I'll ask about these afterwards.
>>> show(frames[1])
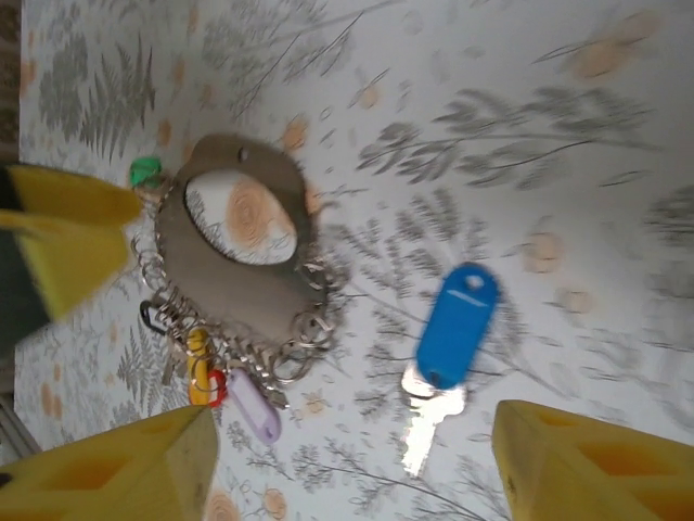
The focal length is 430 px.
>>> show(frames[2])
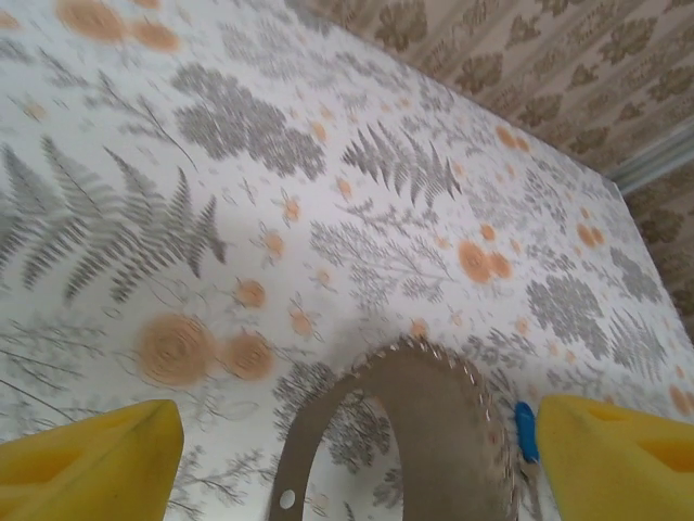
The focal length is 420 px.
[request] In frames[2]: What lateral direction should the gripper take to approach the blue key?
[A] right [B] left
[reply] [A] right
